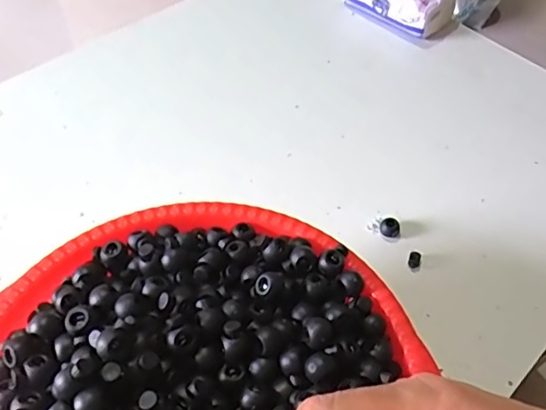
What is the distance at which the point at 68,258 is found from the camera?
31.3cm

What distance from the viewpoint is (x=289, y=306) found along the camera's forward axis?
0.29 metres

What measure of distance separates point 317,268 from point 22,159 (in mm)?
294

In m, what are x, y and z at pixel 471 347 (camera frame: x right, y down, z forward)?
(0.141, 0.101, 0.378)

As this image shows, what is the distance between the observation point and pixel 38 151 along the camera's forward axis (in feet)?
1.55

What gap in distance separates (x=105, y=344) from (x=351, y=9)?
47.3 cm

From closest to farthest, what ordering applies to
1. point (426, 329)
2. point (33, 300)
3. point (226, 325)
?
point (226, 325) → point (33, 300) → point (426, 329)

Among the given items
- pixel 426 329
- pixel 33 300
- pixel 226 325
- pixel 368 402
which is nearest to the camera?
pixel 368 402

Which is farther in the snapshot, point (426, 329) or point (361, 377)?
point (426, 329)

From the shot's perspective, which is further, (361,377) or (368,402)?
(361,377)

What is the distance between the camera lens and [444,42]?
1.843ft

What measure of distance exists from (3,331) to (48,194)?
0.18 metres

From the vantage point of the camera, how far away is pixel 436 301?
1.308 feet

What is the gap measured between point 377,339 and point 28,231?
0.932ft

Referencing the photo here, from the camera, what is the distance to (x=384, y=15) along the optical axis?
1.889 feet

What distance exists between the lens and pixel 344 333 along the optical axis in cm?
28.4

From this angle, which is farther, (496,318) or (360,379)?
(496,318)

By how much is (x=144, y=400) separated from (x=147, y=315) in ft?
0.16

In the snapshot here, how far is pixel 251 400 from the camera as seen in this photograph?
0.26 metres

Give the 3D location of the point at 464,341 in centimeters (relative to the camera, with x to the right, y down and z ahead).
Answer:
(13.6, 9.7, 38.1)

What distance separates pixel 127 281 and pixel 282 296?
0.09 metres

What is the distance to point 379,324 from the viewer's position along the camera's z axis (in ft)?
0.96

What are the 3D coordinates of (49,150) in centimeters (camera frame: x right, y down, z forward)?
(-19.2, -4.7, 47.4)
